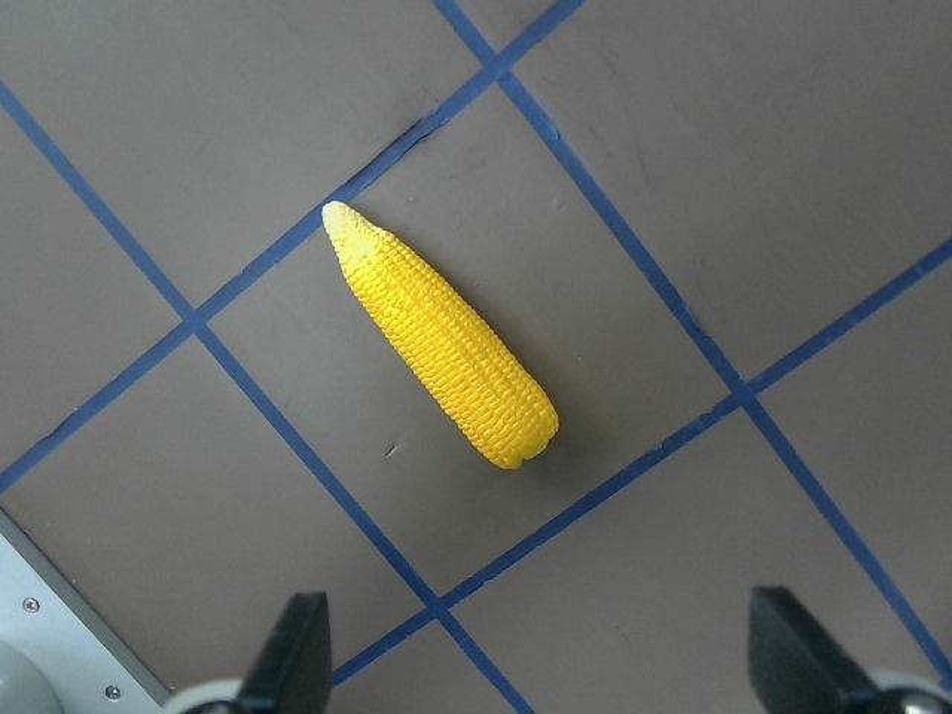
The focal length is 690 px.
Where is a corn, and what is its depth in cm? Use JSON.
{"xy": [454, 353], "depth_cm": 37.5}
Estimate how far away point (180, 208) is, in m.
0.414
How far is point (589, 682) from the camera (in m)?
0.456
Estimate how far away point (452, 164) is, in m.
0.401
